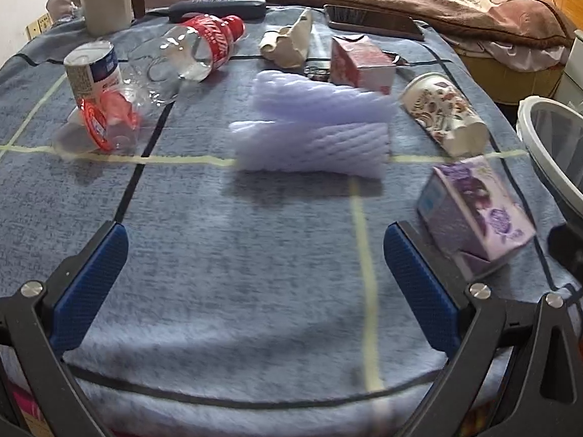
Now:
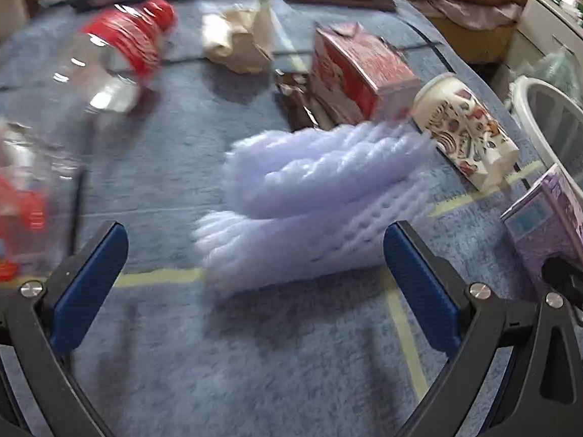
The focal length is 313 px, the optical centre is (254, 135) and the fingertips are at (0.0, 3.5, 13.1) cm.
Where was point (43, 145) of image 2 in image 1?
[145, 85]
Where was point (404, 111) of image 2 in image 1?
[385, 88]
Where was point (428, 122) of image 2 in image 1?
[414, 106]
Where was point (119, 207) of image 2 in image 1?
[187, 125]
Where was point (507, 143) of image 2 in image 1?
[471, 116]
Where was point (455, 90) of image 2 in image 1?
[436, 82]
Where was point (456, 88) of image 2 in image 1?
[437, 81]
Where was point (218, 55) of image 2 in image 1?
[266, 51]
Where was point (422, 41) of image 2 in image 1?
[433, 59]
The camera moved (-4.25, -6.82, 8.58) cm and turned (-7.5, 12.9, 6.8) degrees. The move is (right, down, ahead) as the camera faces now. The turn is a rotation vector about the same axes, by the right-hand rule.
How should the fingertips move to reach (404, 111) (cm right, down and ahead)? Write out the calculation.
Same point in image 1: (385, 88)
Lens distortion: large, but it has little effect on this depth
Without the rotation = (385, 88) rotated by (7.5, -12.9, -6.8) degrees = (302, 39)
Parallax in x = 302 − 404 = -102 px
Pixels from centre = 302 − 254 = 48 px
Depth = (focal length × move right − pixels from centre × move ahead) / parallax = (313 × (-4.25) − 48 × 8.58) / (-102) = (-1330.25 − 411.84) / (-102) = -1742.09 / (-102) = 17.1 cm
Right of the camera ≈ 9.0 cm
Down from the camera ≈ -1.5 cm
From the fingertips = (right, down, depth) − fingertips = (9.0, -1.5, 17.1) − (0.0, 3.5, 13.1) = (9.0, -5.0, 4.0) cm
If I closed now, would that point be between the fingertips? no
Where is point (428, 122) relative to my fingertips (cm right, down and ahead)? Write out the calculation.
Same point in image 1: (414, 106)
Lens distortion: large, but it has little effect on this depth
Without the rotation = (414, 106) rotated by (7.5, -12.9, -6.8) degrees = (329, 54)
Parallax in x = 329 − 428 = -99 px
Pixels from centre = 329 − 254 = 75 px
Depth = (focal length × move right − pixels from centre × move ahead) / parallax = (313 × (-4.25) − 75 × 8.58) / (-99) = (-1330.25 − 643.5) / (-99) = -1973.75 / (-99) = 19.9 cm
Right of the camera ≈ 12.5 cm
Down from the camera ≈ -0.9 cm
From the fingertips = (right, down, depth) − fingertips = (12.5, -0.9, 19.9) − (0.0, 3.5, 13.1) = (12.5, -4.4, 6.8) cm
If I closed now, would that point be between the fingertips? no
